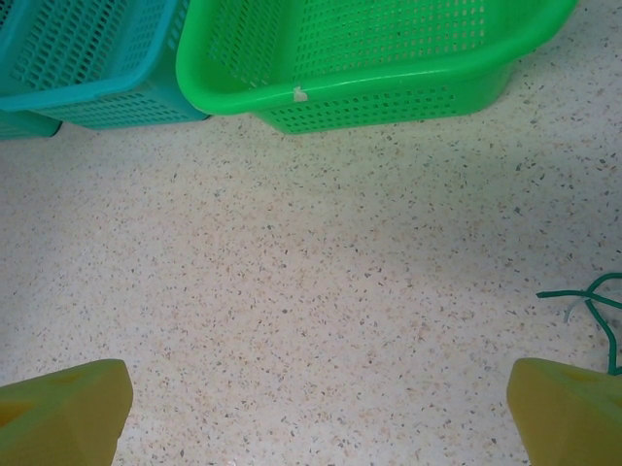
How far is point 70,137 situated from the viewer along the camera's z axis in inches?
19.43

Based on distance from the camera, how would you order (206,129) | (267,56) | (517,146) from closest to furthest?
(517,146)
(267,56)
(206,129)

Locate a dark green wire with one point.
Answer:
(589, 293)

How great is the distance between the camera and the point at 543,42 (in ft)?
0.610

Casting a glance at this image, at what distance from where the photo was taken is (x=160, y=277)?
0.358 metres

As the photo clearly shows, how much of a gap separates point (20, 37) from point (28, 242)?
0.232 meters

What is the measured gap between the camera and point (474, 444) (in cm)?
22.2

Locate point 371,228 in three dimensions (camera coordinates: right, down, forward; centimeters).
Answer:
(4.5, -0.6, 29.0)

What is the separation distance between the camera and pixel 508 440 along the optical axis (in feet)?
0.710

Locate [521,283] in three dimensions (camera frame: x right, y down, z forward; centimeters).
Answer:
(13.2, 3.0, 23.8)

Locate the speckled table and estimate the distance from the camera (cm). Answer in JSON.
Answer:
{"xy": [321, 291], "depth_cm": 29.0}

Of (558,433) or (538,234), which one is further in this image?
(538,234)

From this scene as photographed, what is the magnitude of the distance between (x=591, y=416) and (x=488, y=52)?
179mm

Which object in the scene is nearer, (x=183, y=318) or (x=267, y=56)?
(x=183, y=318)

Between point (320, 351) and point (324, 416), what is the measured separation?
0.043 metres

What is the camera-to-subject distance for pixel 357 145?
31.7 centimetres

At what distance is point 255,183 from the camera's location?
34.7 centimetres

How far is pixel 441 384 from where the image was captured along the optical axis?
0.783 feet

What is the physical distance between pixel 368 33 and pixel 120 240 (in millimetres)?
319

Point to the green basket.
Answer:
(389,97)
